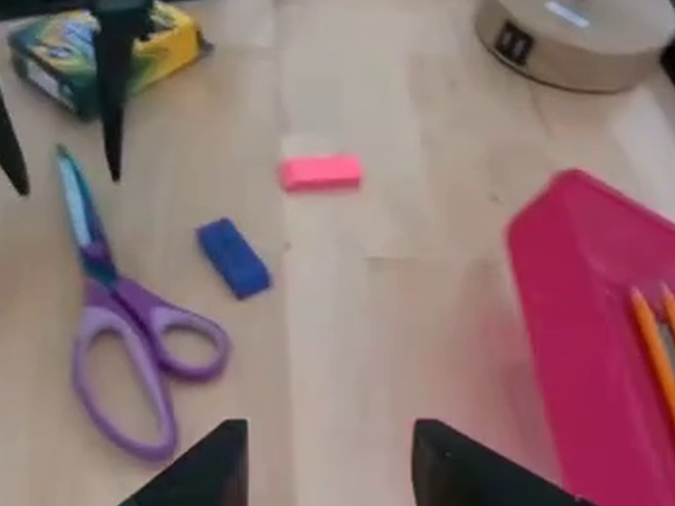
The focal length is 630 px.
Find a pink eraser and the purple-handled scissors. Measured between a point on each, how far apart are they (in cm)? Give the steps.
Pink eraser: at (319, 170), depth ≈ 37.5 cm
Purple-handled scissors: at (126, 313), depth ≈ 30.6 cm
Difference in the image plane ≈ 13.3 cm
Depth difference = 37.5 - 30.6 = 6.9 cm
Straight-line distance = sqrt(difference in the image plane^2 + depth difference^2) = sqrt(13.3^2 + 6.9^2) = 15.0 cm
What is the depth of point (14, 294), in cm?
31.8
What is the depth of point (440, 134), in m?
0.412
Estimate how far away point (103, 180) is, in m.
0.365
